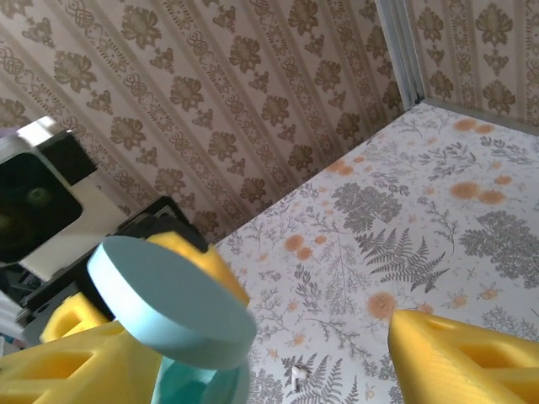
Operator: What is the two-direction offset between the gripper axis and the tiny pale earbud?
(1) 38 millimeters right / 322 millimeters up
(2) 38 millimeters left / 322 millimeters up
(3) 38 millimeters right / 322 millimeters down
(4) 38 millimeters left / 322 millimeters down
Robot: 3
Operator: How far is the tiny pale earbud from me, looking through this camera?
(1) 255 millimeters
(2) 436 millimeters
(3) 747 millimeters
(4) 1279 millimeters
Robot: 2
